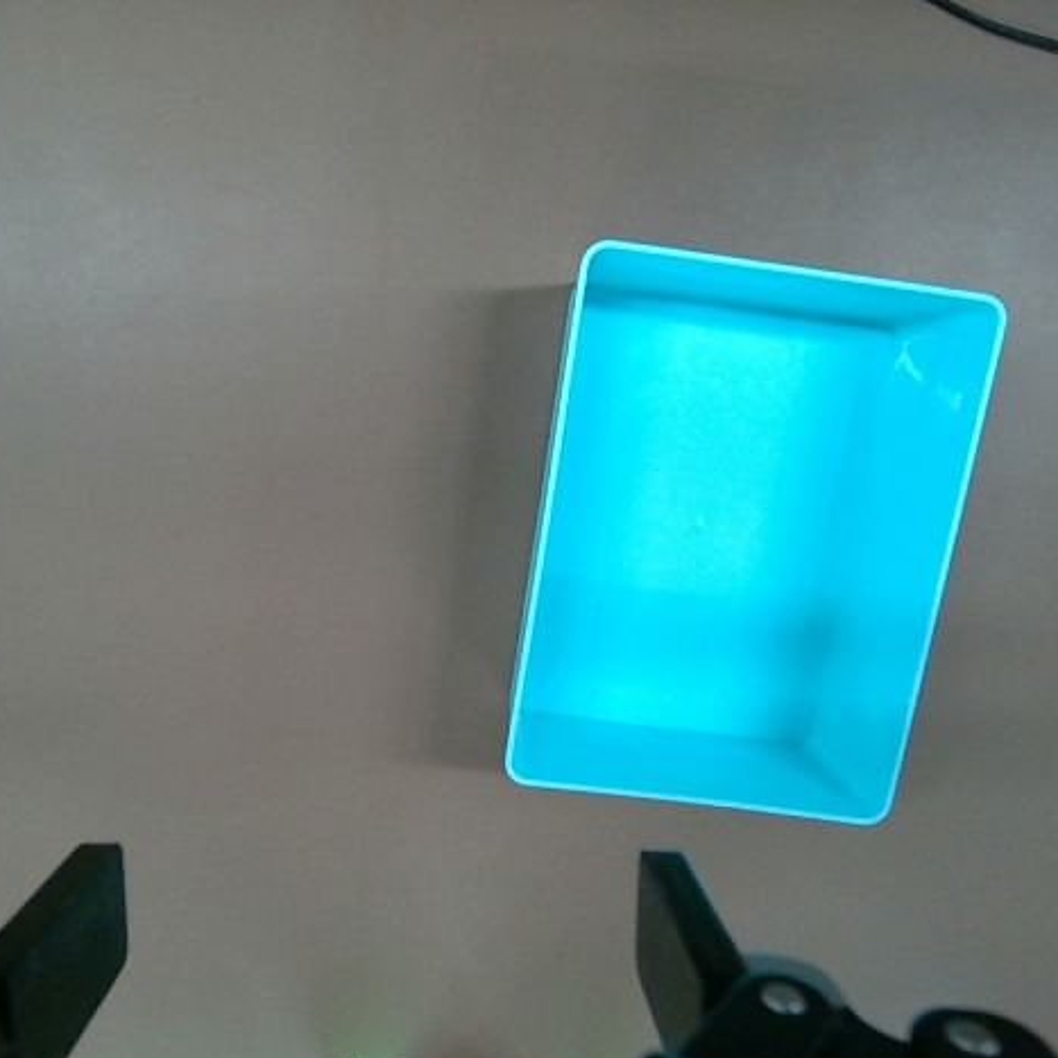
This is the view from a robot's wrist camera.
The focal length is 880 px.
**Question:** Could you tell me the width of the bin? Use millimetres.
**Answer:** Something like 253mm.

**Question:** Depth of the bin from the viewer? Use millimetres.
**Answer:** The depth is 576mm.

